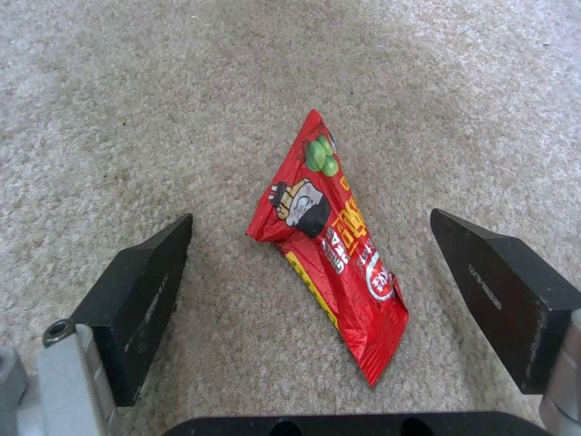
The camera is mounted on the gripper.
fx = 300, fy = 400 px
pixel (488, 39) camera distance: 0.175 meters
